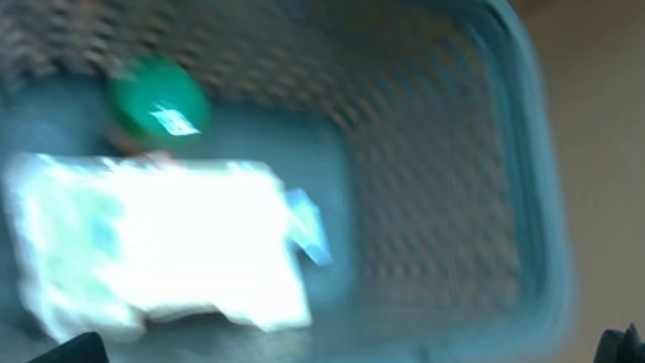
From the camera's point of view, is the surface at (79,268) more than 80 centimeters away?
No
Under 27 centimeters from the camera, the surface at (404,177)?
No
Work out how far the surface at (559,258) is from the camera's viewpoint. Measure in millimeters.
It's about 386 millimeters away.
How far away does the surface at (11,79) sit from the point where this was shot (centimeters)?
I'd estimate 40.1 centimeters.
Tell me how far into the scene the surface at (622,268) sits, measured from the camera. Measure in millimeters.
Maybe 583 millimeters.
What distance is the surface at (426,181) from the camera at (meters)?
Maybe 0.492 meters.
